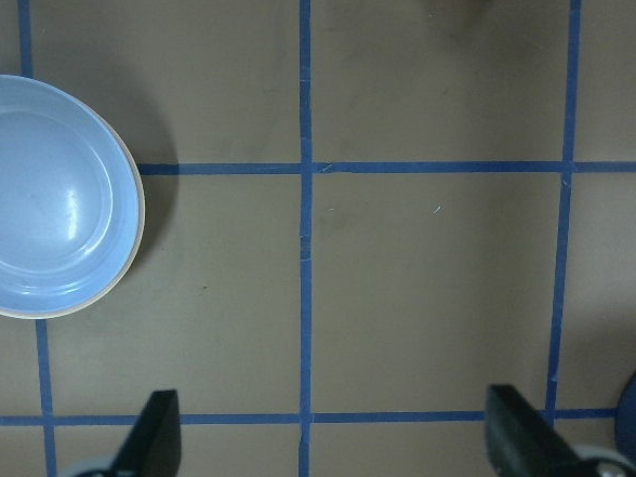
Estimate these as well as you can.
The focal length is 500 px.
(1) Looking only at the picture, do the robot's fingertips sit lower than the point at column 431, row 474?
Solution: No.
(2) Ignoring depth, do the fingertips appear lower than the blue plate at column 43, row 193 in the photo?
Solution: Yes.
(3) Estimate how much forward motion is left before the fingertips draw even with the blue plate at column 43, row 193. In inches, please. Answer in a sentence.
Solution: The axial distance from the jaws to the blue plate at column 43, row 193 is 11.5 inches.
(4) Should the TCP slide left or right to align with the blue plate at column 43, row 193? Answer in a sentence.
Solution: The side of the gripper that the blue plate at column 43, row 193 is on is the left.
